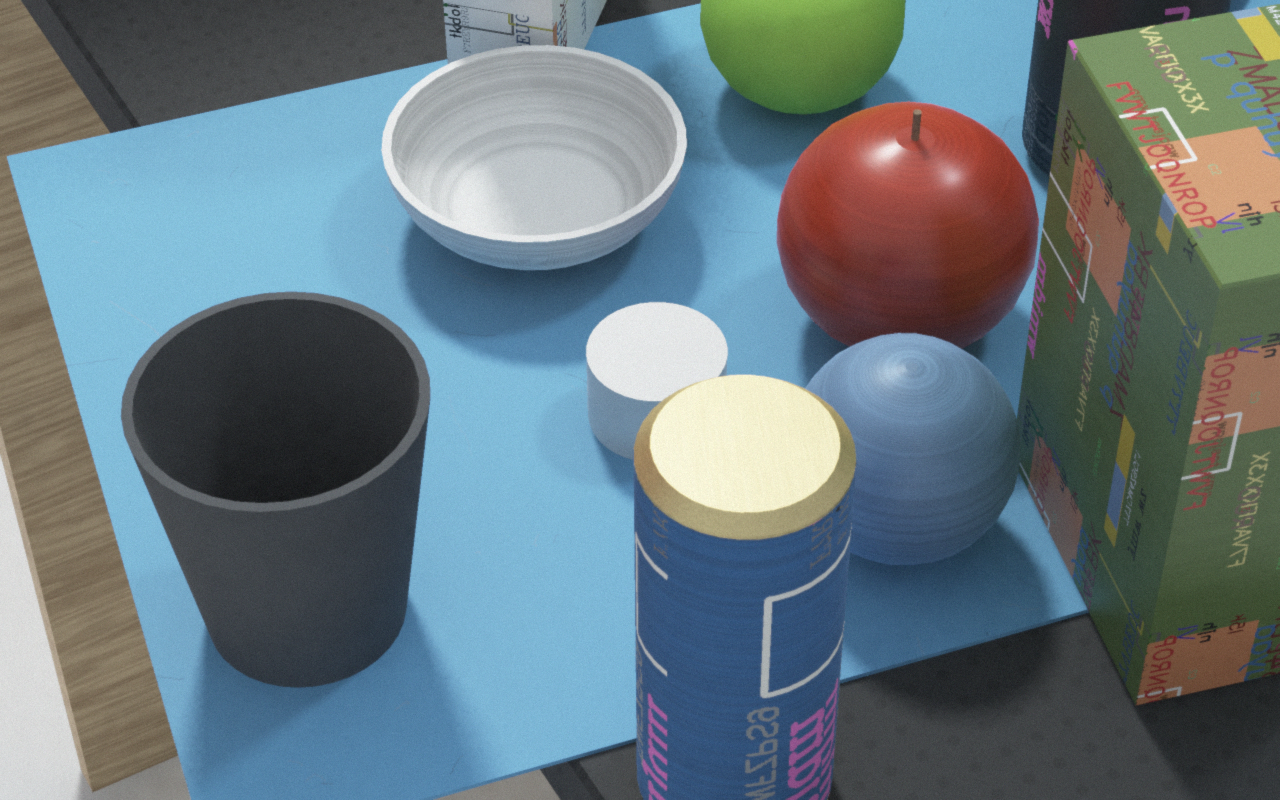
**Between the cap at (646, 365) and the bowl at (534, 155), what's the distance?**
13cm

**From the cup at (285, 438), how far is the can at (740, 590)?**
19cm

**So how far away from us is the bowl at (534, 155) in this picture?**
91cm

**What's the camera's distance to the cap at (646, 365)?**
81cm

